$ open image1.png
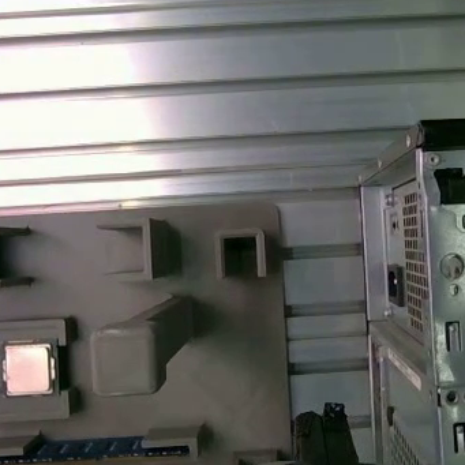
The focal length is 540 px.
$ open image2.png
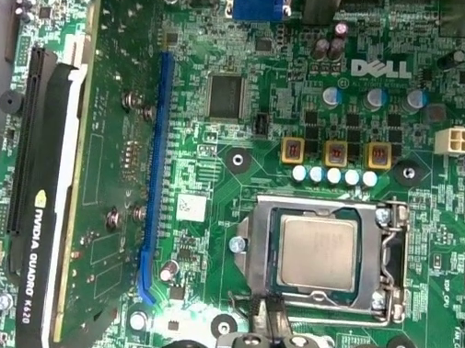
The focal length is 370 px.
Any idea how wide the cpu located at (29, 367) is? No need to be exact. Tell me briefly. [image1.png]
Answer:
A grasp on the cpu located at (29, 367) requires a jaw opening of about 3 centimeters.
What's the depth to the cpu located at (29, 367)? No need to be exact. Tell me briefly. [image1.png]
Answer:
Seen from the camera, the cpu located at (29, 367) lies at a depth of 35 centimeters.
